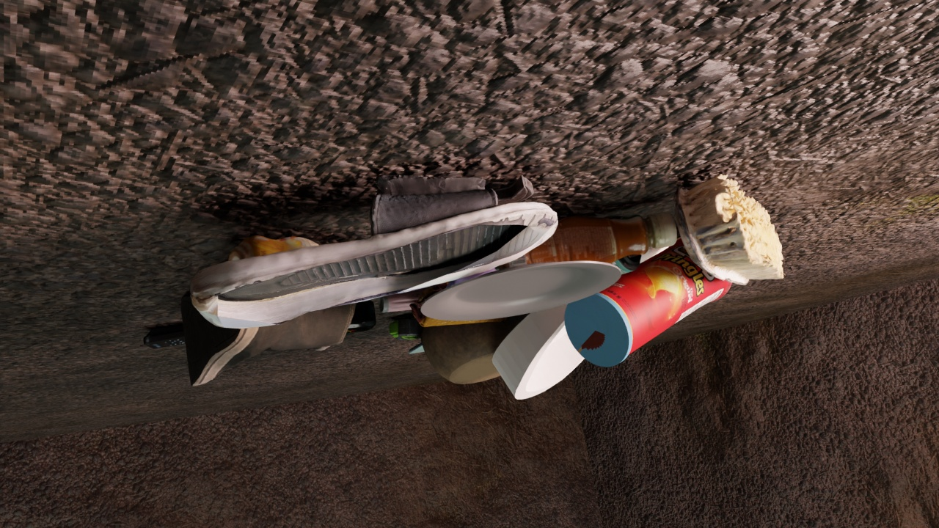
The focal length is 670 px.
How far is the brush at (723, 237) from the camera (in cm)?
66.6
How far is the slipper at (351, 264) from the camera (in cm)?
48.2
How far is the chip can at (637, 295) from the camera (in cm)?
75.0
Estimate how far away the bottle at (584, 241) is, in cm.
63.3
